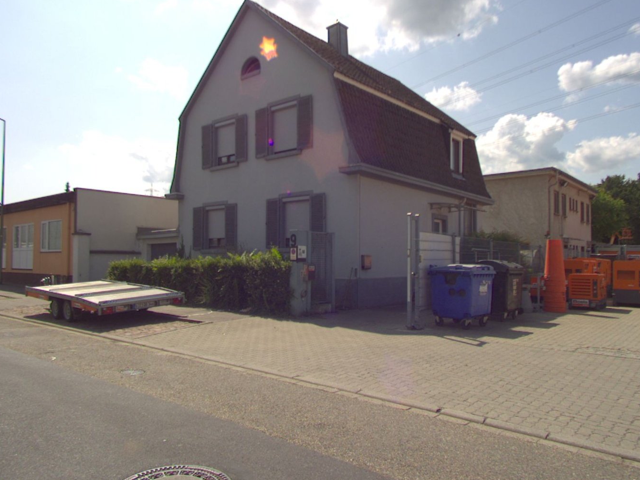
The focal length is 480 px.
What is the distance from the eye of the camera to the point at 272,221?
16.0 m

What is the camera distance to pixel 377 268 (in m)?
14.6

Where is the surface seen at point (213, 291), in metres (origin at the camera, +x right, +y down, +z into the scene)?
(-2.99, 1.40, 13.22)

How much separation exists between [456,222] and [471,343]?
9.85 meters

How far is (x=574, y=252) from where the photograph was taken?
107 ft

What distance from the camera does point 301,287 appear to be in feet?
37.8

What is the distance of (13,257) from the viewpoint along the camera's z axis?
23.7m

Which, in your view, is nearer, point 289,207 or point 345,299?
point 345,299

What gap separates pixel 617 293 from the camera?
16993 mm

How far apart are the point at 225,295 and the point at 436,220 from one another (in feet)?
29.1

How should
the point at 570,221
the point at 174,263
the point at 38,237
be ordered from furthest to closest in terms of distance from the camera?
the point at 570,221 > the point at 38,237 > the point at 174,263

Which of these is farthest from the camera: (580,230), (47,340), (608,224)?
(608,224)

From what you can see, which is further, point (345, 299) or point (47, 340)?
point (345, 299)

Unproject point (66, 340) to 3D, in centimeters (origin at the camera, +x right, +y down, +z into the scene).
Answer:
(-589, 227, 1085)

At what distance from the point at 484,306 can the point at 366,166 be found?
5802 millimetres

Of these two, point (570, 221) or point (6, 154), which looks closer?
point (6, 154)

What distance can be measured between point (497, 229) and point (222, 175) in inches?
723

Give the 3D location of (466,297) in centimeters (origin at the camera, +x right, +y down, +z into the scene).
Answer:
(302, 114, 988)

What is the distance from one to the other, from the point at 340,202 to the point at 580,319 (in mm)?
8539

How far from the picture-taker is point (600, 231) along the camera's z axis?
1556 inches

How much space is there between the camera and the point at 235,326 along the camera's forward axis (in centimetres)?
1222

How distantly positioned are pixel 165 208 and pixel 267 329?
395 inches

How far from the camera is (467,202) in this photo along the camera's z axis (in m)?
19.8
